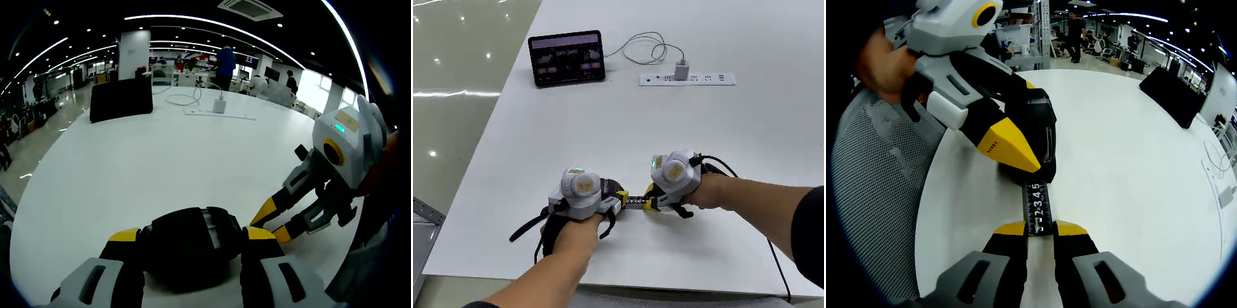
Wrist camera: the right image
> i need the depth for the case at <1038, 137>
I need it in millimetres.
It's 111 millimetres away.
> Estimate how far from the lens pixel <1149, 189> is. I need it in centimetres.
Roughly 13.2 centimetres.
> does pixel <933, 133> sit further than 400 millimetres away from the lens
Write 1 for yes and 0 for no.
0
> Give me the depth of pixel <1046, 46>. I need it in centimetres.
It's 66.2 centimetres away.
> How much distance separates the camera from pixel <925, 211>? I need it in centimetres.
The depth is 12.8 centimetres.
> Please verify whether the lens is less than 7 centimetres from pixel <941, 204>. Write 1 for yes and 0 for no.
0
